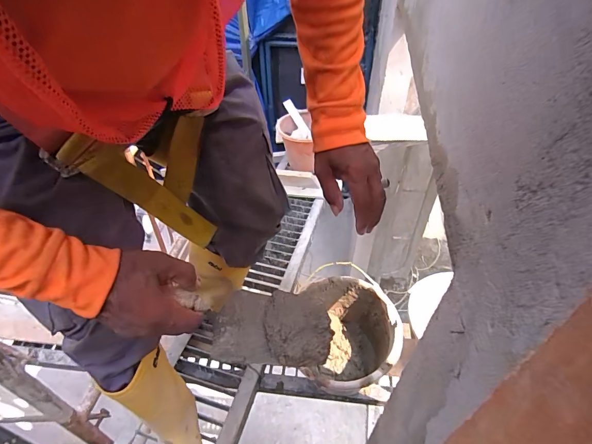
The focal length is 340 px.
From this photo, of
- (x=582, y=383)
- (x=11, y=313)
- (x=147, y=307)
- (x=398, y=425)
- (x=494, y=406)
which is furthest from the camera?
(x=11, y=313)

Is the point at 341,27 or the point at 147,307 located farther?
the point at 341,27

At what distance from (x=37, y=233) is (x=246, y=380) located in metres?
0.687

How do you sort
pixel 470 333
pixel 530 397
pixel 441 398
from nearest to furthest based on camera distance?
pixel 530 397 → pixel 470 333 → pixel 441 398

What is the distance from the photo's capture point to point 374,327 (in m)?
0.915

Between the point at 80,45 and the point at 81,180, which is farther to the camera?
the point at 81,180

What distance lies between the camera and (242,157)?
2.006 feet

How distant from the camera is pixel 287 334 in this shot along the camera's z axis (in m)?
0.381

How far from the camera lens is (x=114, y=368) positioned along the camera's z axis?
54.4 cm

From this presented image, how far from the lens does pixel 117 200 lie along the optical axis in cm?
50.3

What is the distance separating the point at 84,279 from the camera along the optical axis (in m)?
0.332

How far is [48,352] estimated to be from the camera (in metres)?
0.986

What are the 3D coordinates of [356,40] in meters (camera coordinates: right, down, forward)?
(0.078, -0.234, 0.444)

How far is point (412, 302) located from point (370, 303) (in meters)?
0.120

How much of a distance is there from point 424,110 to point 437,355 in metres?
0.539

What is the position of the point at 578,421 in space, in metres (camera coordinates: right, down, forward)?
(0.167, 0.117, 0.203)

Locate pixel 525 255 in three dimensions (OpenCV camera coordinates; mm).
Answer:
(201, 29, 302)

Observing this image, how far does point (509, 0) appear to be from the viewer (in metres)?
0.399

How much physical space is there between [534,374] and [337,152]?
0.317 m

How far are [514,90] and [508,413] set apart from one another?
30.9 centimetres

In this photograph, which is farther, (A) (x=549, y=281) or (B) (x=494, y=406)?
(B) (x=494, y=406)

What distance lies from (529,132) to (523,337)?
0.184 meters

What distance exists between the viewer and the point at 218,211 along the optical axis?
63.4 centimetres
